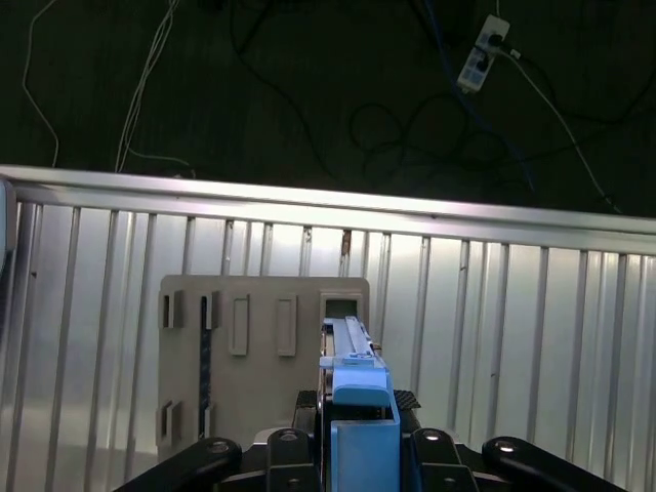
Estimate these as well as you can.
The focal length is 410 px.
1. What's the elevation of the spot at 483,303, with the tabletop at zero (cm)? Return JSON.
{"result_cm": 0.0}
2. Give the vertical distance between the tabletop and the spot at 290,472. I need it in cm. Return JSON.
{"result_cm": 31.1}
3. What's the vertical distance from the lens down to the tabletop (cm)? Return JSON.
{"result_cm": 41.1}
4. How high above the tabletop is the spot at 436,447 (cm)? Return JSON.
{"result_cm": 29.4}
